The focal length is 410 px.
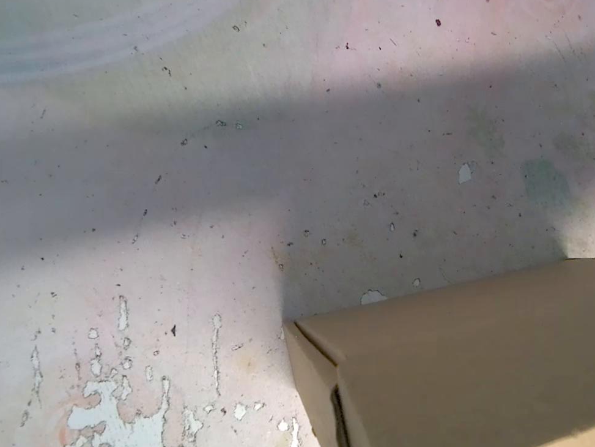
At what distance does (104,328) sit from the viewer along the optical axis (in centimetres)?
23.1

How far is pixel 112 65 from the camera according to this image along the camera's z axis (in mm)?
243

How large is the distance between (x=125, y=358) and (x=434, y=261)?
182 mm

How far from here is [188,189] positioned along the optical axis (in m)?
0.241

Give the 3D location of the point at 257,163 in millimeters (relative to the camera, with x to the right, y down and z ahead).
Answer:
(-20, -29, 246)

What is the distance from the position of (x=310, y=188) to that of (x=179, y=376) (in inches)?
4.74

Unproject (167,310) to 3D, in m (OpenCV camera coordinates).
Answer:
(-0.066, 0.045, 0.234)

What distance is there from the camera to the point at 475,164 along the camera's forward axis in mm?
261

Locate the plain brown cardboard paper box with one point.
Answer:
(572, 361)

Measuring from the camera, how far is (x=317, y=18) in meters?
0.257

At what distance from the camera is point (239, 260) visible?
0.240 m

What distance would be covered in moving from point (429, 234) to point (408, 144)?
5.4 cm

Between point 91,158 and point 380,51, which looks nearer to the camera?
point 91,158

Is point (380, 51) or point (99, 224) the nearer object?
point (99, 224)

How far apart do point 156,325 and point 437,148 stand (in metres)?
0.190

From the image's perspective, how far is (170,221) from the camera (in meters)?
0.239

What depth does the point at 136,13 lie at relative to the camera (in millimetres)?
247
